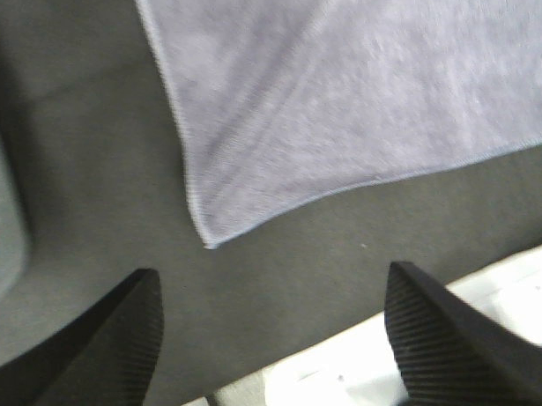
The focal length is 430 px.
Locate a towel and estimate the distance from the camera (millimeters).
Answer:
(360, 96), 311 millimeters

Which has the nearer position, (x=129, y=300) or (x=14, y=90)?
(x=129, y=300)

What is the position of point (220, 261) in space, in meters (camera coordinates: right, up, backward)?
(-0.039, -0.045, -0.337)

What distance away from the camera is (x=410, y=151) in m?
0.328

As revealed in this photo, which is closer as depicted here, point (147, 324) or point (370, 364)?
point (147, 324)

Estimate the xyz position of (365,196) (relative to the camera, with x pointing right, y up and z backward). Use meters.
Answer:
(0.073, 0.005, -0.336)

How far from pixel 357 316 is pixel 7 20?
32.9 cm

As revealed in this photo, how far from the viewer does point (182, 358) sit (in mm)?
355

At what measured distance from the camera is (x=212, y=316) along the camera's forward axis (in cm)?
34.9

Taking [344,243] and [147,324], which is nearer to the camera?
[147,324]

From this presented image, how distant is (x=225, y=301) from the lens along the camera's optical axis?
13.64 inches

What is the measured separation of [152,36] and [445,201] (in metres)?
0.248

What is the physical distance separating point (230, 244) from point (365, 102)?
0.146 meters

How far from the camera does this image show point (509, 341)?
80 mm

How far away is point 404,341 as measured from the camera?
109 millimetres

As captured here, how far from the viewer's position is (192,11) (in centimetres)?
28.5

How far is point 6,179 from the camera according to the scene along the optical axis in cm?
30.1

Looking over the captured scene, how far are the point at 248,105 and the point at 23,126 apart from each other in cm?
15.3
